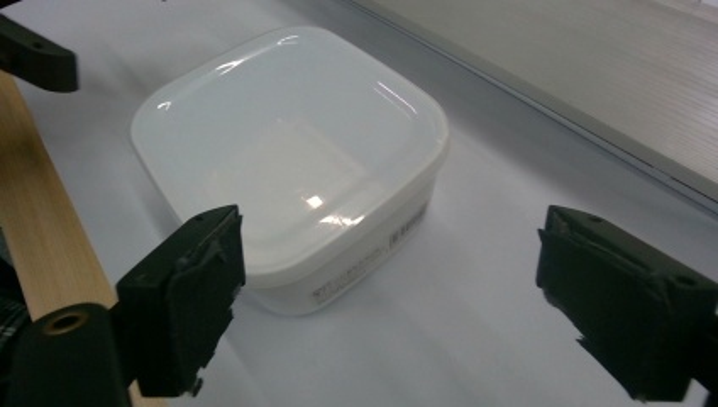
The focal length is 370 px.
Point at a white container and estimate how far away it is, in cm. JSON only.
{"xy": [292, 133], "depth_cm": 15.8}
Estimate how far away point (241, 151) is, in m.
0.154
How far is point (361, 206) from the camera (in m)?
0.135
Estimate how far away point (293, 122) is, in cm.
16.1
